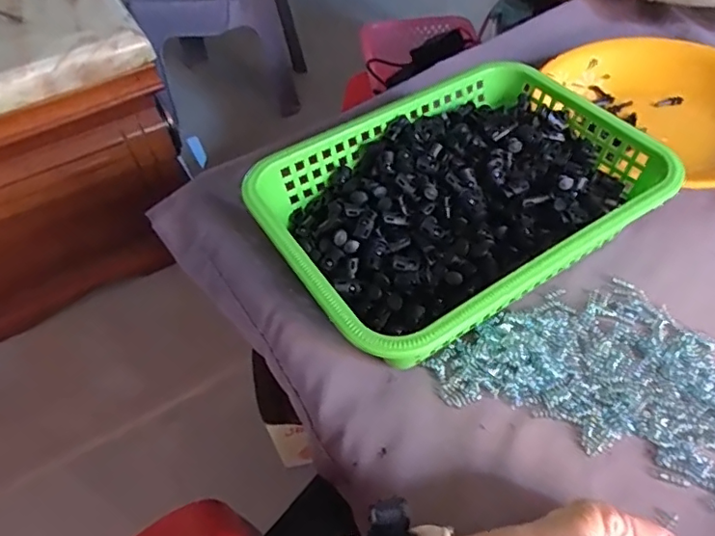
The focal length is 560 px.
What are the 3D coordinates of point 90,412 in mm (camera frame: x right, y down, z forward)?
(-617, 334, 1315)

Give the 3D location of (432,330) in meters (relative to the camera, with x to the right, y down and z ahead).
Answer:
(0.046, 0.038, 0.338)

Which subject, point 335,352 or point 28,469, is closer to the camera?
point 335,352

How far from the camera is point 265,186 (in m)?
0.45

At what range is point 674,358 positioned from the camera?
0.39m

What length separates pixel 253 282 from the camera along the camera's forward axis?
466mm

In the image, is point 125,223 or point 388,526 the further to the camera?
point 125,223

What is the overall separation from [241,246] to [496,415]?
25.0 centimetres

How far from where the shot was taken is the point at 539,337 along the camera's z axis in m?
0.41

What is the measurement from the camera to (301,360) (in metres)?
0.42

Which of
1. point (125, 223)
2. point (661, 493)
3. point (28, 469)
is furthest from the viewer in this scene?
point (28, 469)

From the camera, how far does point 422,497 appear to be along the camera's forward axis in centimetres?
34.6

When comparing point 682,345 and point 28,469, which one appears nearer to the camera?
point 682,345

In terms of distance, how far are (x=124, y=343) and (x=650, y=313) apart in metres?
1.12

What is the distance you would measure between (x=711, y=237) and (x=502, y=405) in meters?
0.25

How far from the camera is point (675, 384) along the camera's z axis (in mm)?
382

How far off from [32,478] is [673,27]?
152.7cm

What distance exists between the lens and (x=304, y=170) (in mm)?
470

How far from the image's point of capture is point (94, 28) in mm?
879

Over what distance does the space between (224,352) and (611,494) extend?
1.20 m

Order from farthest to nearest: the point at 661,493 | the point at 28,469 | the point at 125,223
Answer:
the point at 28,469 → the point at 125,223 → the point at 661,493

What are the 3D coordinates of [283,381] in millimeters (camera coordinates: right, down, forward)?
(-58, 89, 440)

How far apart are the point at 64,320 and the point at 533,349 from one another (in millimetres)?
999
